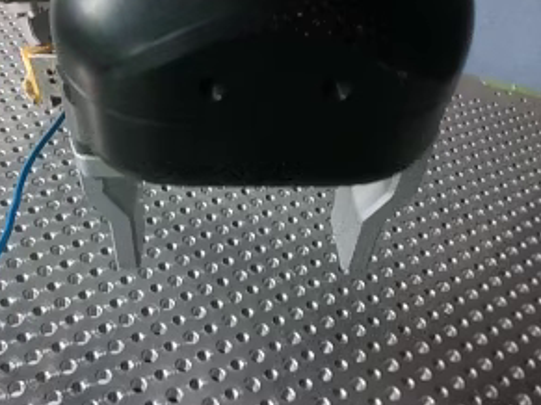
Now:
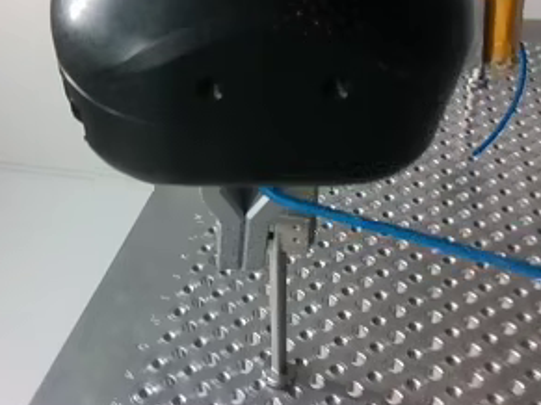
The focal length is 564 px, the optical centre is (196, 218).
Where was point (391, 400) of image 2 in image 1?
out of view
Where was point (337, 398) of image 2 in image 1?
out of view
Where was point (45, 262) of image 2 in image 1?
out of view
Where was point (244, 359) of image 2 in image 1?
out of view
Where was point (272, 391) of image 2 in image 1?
out of view
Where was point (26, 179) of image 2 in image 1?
out of view
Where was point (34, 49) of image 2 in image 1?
out of view
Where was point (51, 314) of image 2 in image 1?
out of view
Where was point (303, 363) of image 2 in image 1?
out of view
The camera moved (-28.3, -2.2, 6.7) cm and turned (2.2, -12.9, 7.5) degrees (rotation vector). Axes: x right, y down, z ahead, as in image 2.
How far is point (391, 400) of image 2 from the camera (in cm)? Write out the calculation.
Match in image 1: out of view, so can't triangulate
Estimated depth ≈ 30.3 cm
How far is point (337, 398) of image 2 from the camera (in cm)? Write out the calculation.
Match in image 1: out of view, so can't triangulate
Estimated depth ≈ 30.5 cm
